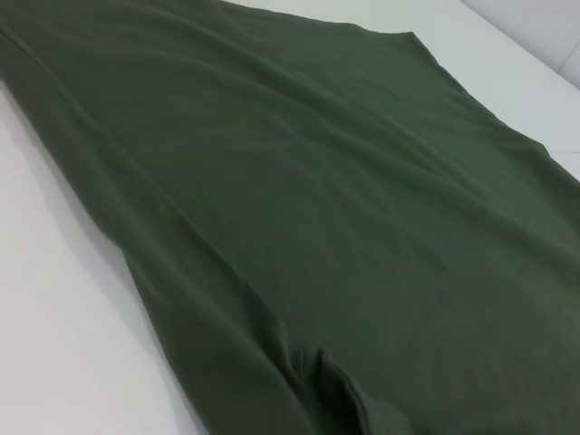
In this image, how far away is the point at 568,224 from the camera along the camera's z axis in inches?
17.98

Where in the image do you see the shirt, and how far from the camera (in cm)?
(344, 200), 37.3 cm

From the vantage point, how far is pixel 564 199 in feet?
1.59

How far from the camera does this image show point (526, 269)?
383 mm

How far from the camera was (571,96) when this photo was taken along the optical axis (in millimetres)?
793

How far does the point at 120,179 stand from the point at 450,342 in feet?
0.66

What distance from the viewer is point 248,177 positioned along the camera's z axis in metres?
0.35

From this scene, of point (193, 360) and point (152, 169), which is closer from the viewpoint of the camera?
point (193, 360)

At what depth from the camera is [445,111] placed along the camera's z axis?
0.56m

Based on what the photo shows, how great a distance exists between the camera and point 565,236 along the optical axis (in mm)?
434

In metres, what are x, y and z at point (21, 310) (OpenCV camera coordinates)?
(-0.107, 0.036, 0.227)

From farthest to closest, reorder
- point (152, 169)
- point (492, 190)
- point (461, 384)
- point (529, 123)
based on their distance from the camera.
point (529, 123) > point (492, 190) > point (152, 169) > point (461, 384)

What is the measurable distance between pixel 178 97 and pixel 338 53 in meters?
0.24

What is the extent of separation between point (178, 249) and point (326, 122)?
0.21m

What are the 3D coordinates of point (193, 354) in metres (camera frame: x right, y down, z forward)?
(-0.039, 0.057, 0.237)

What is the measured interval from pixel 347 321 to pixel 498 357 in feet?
0.28

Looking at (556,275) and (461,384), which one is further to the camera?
(556,275)

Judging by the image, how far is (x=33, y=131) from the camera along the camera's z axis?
31.4 cm
